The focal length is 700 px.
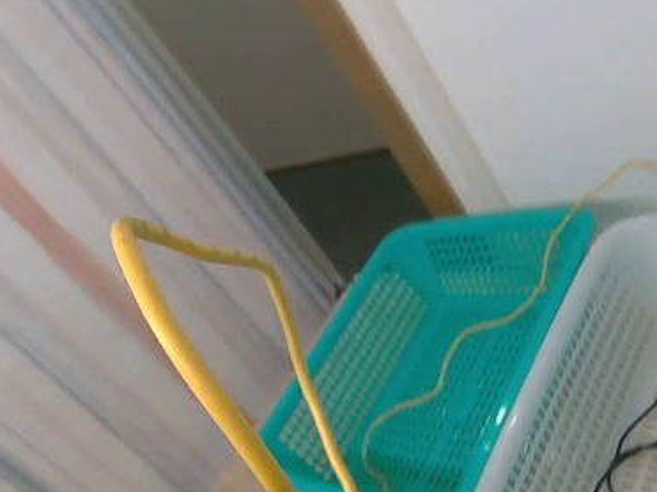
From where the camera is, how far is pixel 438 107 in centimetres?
81.6

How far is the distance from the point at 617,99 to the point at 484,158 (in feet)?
0.61

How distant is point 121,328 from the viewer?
853 mm

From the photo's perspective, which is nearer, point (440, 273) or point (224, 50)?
point (440, 273)

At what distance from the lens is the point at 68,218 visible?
81.4 centimetres

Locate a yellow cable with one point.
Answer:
[192, 361]

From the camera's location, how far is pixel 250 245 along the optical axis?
990mm

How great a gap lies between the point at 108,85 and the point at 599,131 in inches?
22.16

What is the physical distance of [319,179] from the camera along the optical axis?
348.5cm

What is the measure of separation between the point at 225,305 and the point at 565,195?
1.504 ft

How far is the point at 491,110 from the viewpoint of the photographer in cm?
77.6

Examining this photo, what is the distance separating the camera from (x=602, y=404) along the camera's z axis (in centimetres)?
59.0

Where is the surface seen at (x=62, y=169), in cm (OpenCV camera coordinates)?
(-31.4, -9.1, 81.1)

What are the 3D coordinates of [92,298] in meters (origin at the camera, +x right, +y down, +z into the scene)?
(-0.286, 0.063, 0.829)

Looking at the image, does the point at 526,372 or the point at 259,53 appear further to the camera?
the point at 259,53

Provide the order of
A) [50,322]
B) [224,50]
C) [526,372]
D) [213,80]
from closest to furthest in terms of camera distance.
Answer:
[526,372], [50,322], [224,50], [213,80]

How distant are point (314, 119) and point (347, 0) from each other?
101.86 inches

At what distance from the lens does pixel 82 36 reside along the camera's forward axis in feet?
2.73
